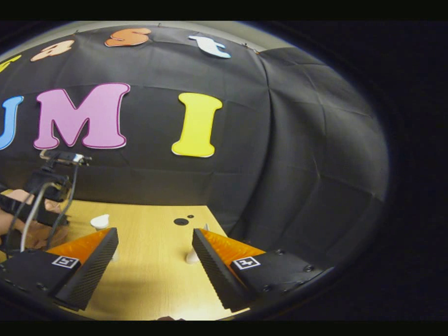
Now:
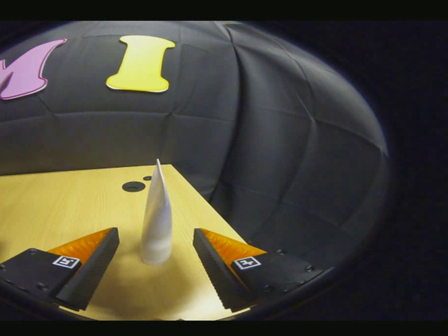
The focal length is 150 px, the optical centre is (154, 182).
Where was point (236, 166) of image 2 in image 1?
[254, 207]
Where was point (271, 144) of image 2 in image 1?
[282, 192]
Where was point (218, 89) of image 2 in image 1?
[248, 150]
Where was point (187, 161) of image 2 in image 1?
[219, 204]
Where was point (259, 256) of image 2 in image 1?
on the gripper
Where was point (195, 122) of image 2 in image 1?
[228, 178]
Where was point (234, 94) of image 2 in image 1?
[260, 152]
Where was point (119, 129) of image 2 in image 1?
[176, 182]
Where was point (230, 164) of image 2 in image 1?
[250, 206]
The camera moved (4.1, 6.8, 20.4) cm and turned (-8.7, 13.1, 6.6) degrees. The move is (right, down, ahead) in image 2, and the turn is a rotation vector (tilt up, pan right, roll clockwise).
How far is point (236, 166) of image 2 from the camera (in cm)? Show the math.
Match in image 1: (254, 207)
Lens distortion: too large to triangulate
Depth ≈ 52.6 cm
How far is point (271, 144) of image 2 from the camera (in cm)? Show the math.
Match in image 1: (282, 192)
Lens distortion: too large to triangulate
Depth ≈ 37.6 cm
